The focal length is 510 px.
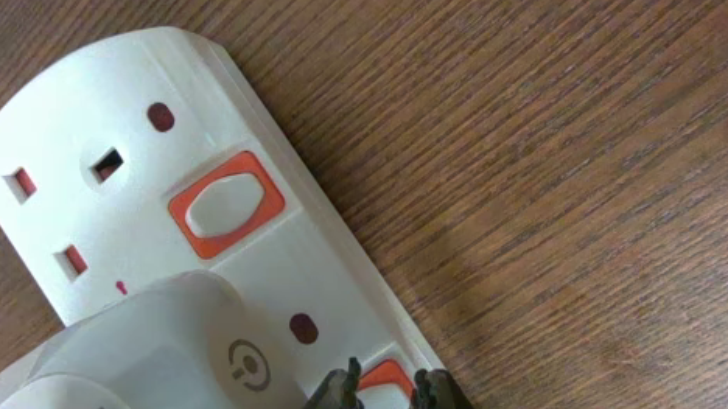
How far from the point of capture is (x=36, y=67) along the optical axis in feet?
0.493

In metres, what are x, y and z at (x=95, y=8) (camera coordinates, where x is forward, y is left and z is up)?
(0.143, 0.074, 0.054)

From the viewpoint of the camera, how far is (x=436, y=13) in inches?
4.61

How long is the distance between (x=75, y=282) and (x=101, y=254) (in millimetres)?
11

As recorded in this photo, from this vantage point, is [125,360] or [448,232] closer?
[125,360]

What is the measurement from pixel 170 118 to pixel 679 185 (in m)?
0.111

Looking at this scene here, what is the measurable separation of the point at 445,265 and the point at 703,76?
0.226 feet

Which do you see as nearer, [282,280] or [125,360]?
[125,360]

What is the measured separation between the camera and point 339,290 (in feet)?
0.353

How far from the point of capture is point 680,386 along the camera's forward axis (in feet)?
0.357

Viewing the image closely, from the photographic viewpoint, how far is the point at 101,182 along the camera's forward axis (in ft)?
0.378

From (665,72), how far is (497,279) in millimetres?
58

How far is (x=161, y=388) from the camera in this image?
79mm

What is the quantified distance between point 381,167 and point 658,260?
0.217 ft

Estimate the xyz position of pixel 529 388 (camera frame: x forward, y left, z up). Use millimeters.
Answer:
(118, -40, -44)

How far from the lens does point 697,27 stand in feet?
0.335

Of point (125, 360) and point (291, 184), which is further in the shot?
point (291, 184)

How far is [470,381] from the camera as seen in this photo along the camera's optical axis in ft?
0.400

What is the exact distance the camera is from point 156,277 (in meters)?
0.113

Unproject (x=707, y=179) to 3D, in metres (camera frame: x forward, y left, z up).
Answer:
(0.104, -0.073, 0.005)

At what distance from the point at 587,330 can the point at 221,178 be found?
0.292ft
